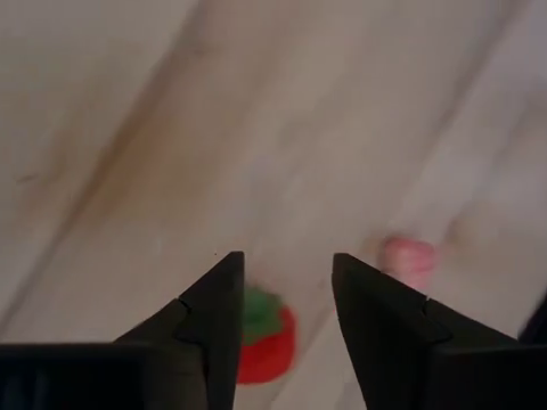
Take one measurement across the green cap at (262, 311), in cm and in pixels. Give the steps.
Real size ≈ 2.3 cm
Endpoints: (262, 290), (262, 338)
Size in pixels = 338 - 290 = 48 px
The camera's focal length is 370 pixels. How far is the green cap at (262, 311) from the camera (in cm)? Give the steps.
Depth = focal length * real size / size in pixels = 370 * 2.3 / 48 = 17.7 cm
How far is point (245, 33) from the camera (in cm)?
13.9
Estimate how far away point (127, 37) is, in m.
0.123
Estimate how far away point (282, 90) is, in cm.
15.2
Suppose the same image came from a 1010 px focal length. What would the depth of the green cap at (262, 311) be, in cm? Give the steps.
Depth = focal length * real size / size in pixels = 1010 * 2.3 / 48 = 48.4 cm
